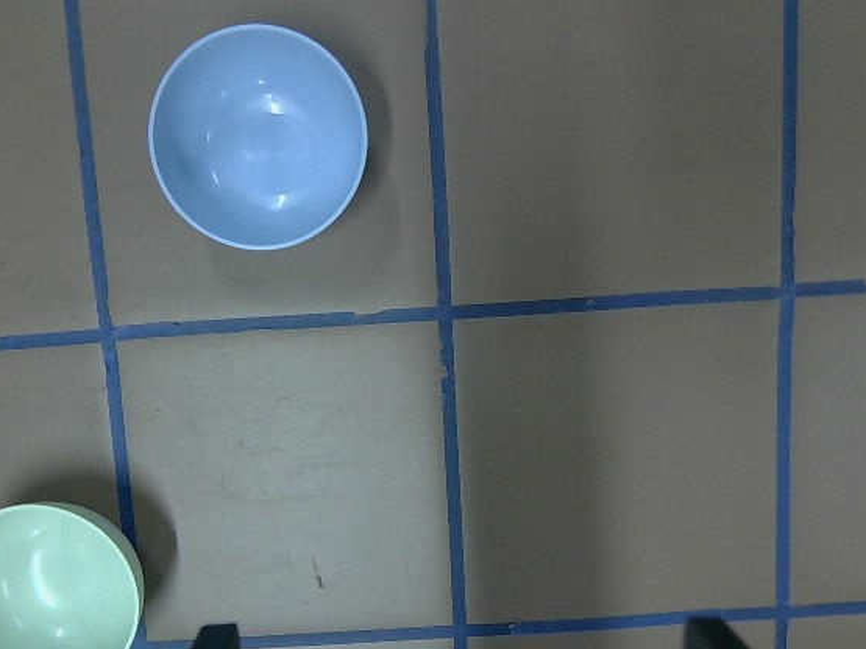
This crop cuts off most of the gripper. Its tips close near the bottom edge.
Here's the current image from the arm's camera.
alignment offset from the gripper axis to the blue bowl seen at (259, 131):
0.110 m left / 0.184 m up.
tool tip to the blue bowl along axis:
0.348 m.
